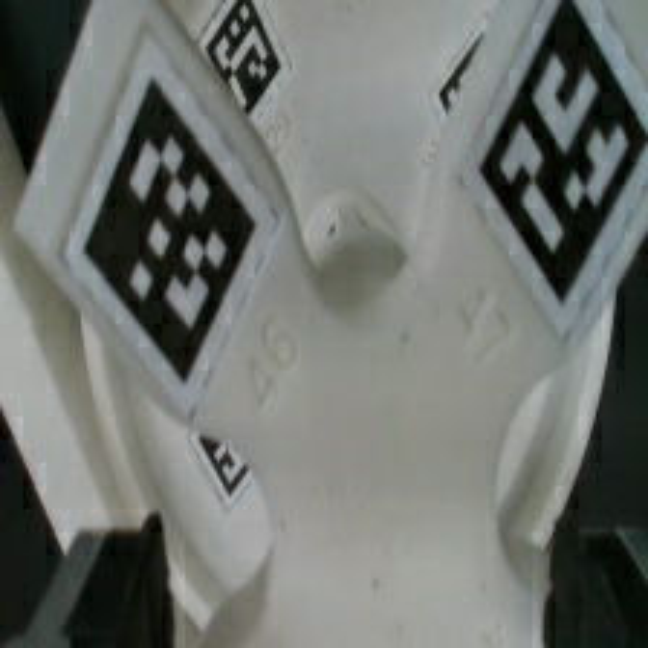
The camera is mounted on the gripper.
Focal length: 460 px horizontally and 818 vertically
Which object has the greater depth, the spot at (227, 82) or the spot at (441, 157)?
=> The spot at (227, 82) lies farther out.
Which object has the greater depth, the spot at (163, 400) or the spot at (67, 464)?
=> The spot at (67, 464) lies farther out.
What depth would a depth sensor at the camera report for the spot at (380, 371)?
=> That's 0.08 meters.
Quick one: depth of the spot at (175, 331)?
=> 0.08 meters, roughly.
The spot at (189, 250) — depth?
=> 0.07 meters or so.
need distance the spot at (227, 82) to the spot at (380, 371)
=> My estimate is 0.12 meters.
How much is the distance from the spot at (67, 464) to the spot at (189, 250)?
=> Roughly 0.13 meters in a straight line.
